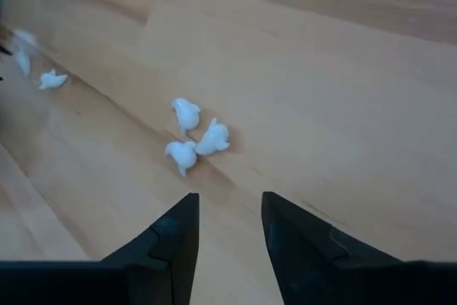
1. Is the gripper's aim off the tiny white trinket @ [186, 109] by no more than 0.05 m?
A) No B) Yes
B)
2. How far away along the pointing direction is the tiny white trinket @ [186, 109] from the gripper fingertips?
A) 0.164 m B) 0.092 m
B)
3. How far ahead, along the approach direction, is the small white trinket @ [179, 149] from the gripper fingers?
A) 0.174 m B) 0.084 m
B)
